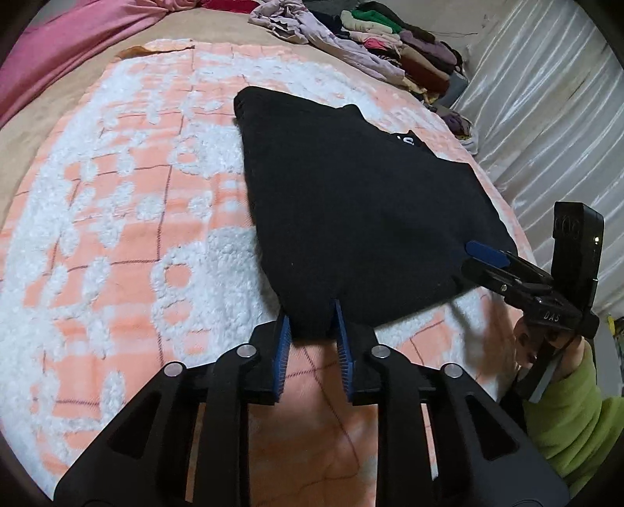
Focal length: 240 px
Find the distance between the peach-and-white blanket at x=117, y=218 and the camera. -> ~11 centimetres
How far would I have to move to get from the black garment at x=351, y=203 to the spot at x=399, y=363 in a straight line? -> ~12 centimetres
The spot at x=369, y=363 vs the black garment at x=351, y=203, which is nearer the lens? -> the spot at x=369, y=363
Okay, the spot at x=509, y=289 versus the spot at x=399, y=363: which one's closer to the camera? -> the spot at x=399, y=363
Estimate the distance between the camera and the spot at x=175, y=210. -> ~13 centimetres
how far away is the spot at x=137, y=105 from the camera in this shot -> ~16 centimetres
